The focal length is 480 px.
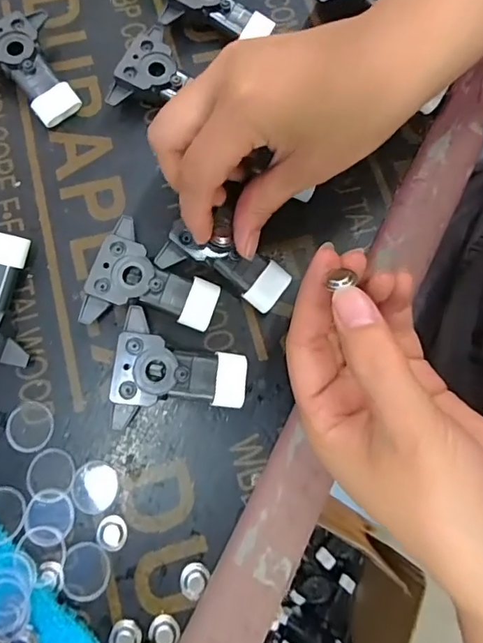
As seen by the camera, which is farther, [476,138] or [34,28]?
[476,138]

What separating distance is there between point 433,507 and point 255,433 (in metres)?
0.093

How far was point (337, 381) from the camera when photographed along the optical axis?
0.733 ft

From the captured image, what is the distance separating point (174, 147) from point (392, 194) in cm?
14.4

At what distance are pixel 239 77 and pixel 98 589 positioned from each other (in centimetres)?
23.8

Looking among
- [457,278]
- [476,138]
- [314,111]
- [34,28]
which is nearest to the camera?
[314,111]

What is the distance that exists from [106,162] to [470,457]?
0.226m

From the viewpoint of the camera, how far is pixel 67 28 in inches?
10.61

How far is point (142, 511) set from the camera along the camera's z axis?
0.253 metres

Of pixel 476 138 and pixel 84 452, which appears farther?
pixel 476 138

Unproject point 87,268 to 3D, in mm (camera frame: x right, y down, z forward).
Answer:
(-86, -31, 260)

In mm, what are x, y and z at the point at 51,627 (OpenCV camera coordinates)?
(-86, 131, 240)

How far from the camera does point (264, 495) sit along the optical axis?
0.822 ft

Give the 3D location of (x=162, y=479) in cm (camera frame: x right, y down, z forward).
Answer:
(-4.0, 7.4, 25.5)

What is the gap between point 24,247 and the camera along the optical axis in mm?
241

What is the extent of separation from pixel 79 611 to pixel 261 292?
168mm

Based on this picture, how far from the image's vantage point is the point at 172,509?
0.254 metres

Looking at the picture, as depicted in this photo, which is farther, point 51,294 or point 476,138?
point 476,138

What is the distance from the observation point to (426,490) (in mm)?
191

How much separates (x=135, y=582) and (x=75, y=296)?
0.454ft

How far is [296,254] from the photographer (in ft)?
0.889

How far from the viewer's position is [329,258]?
206 millimetres

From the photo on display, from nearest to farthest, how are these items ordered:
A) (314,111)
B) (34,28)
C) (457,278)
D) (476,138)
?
1. (314,111)
2. (34,28)
3. (476,138)
4. (457,278)
